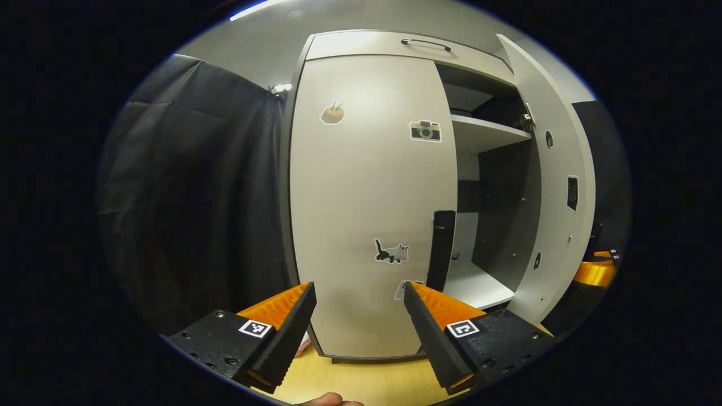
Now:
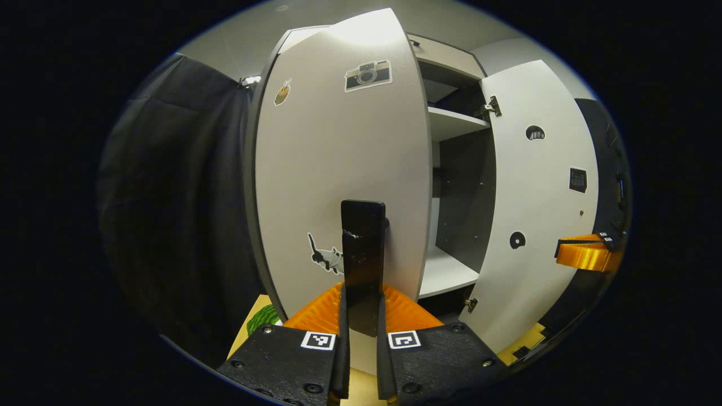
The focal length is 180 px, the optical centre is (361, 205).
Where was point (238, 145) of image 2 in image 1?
[272, 154]
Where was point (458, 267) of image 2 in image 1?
[493, 285]
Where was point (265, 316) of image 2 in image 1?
hidden
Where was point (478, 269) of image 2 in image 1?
[515, 287]
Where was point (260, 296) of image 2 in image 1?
hidden
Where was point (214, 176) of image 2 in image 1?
[248, 184]
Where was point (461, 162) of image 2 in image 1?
[501, 175]
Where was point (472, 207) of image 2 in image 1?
[513, 223]
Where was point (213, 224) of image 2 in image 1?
[246, 231]
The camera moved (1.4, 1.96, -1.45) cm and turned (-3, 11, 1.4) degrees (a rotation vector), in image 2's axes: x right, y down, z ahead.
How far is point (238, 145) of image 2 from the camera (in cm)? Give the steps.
In image 1: (272, 154)
Lens distortion: too large to triangulate
Depth ≈ 70.2 cm
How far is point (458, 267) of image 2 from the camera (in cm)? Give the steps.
In image 1: (493, 285)
Lens distortion: too large to triangulate
Depth ≈ 45.2 cm
